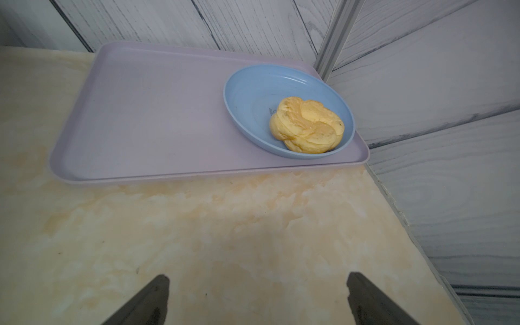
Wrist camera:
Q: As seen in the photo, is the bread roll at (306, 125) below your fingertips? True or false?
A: False.
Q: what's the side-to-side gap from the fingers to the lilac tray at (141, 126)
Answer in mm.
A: Left 138 mm.
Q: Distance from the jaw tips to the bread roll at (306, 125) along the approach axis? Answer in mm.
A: 158 mm.
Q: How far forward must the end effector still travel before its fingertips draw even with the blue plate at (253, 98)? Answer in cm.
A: 23 cm.
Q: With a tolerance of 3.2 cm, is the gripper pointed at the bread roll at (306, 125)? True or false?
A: False.
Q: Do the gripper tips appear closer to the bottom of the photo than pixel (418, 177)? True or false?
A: True.
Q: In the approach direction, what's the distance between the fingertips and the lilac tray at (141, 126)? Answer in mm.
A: 150 mm.
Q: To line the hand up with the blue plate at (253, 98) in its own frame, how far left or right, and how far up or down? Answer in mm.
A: Left 8 mm, up 58 mm.
